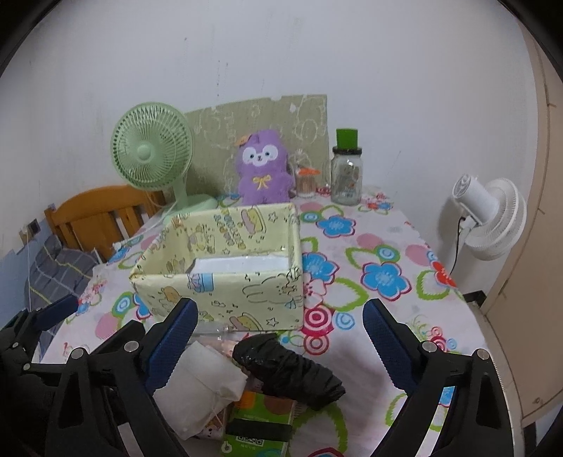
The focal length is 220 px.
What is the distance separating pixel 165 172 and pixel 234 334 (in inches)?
14.86

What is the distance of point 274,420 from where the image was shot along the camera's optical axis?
137 millimetres

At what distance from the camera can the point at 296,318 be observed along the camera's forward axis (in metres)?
0.228

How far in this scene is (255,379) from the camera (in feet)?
0.635

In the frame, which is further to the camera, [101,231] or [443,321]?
[101,231]

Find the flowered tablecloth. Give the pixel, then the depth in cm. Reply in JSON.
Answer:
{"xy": [387, 246], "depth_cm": 36.0}

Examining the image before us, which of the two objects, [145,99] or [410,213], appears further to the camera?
[410,213]

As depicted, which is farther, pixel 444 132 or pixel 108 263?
pixel 444 132

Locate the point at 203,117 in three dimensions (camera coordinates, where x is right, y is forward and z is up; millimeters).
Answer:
(-224, 535, 362)

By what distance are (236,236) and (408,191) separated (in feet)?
1.931

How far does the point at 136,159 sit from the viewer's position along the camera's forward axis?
0.376 meters

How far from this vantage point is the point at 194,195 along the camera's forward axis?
0.629m

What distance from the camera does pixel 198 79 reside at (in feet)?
1.531

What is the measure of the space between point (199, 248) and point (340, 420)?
32.3 centimetres

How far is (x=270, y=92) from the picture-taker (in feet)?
1.619

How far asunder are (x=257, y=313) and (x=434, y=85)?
0.776m

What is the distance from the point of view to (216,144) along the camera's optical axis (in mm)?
582

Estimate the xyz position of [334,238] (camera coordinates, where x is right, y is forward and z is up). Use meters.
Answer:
(0.102, 0.400, 0.005)
